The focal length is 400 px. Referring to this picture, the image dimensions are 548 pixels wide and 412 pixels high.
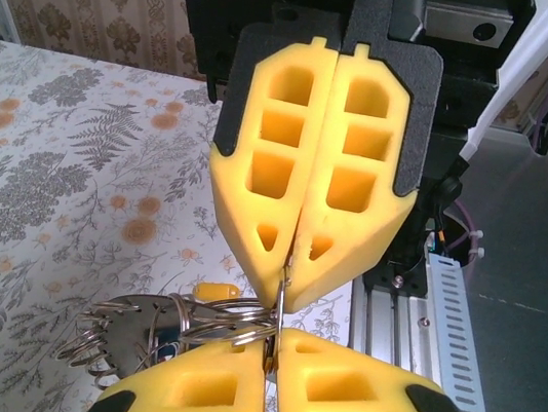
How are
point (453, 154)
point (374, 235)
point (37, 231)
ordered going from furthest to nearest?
point (37, 231) → point (453, 154) → point (374, 235)

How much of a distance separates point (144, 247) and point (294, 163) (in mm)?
394

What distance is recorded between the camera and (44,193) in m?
0.488

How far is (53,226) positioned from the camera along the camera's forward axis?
0.457 m

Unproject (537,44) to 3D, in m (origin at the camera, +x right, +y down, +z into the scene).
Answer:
(0.235, -0.144, 0.357)

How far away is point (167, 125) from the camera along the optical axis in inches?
24.05

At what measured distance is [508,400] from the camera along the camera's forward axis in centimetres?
39.3

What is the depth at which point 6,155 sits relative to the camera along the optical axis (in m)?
0.524

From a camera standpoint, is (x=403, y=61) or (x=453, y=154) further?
(x=453, y=154)

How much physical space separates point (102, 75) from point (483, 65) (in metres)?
0.688

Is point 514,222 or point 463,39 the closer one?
point 463,39

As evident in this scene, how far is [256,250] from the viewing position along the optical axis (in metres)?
0.093

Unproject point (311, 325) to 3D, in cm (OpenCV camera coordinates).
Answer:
(3.9, 12.3, 41.8)

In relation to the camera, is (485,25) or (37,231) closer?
(485,25)

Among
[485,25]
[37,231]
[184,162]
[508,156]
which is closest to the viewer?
[485,25]

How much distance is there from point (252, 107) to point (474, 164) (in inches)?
24.84

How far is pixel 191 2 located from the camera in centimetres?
12.2

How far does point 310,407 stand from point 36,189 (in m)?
0.531

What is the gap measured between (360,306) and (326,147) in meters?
0.375

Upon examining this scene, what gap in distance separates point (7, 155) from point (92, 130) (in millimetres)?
116

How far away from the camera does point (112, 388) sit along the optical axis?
0.066 metres

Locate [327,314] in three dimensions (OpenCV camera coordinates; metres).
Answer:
(0.057, 0.115, 0.429)

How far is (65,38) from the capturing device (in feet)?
2.534
